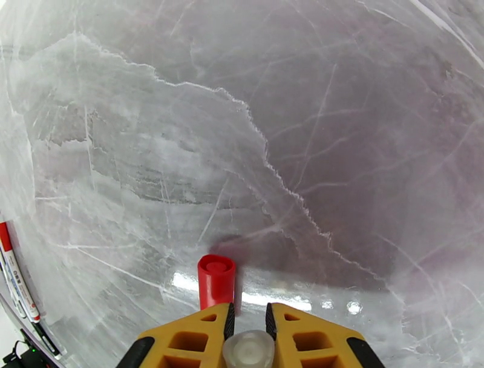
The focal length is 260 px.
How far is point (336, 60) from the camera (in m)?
0.085
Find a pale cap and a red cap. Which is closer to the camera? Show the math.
Pale cap: at (248, 351), depth: about 6.1 cm
Red cap: at (216, 282), depth: about 9.9 cm
Depths: 6.1 < 9.9
Answer: pale cap
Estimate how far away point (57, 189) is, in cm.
14.4
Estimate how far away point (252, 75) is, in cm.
9.5
